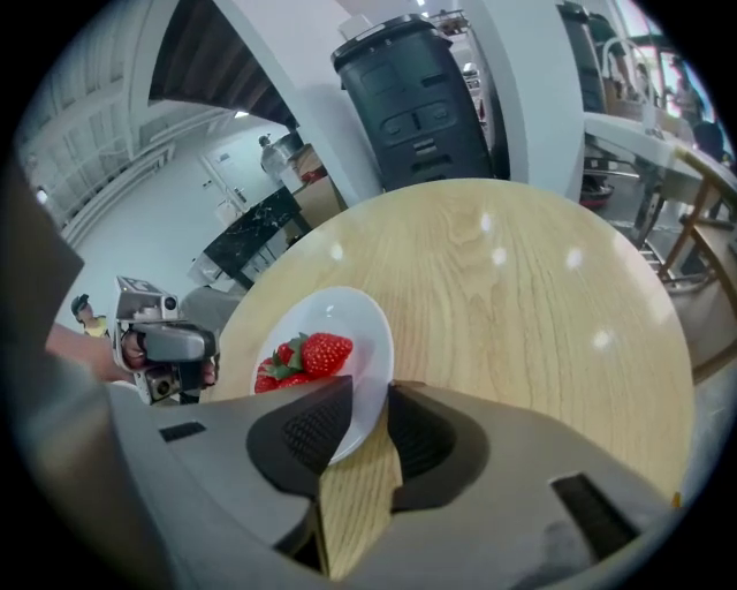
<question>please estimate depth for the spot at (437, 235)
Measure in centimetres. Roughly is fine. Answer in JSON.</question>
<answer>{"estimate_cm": 18}</answer>
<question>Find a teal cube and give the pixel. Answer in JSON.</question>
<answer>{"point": null}</answer>
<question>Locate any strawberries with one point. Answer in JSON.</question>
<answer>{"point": [312, 356]}</answer>
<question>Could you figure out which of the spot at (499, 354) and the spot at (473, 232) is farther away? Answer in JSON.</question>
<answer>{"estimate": "spot at (473, 232)"}</answer>
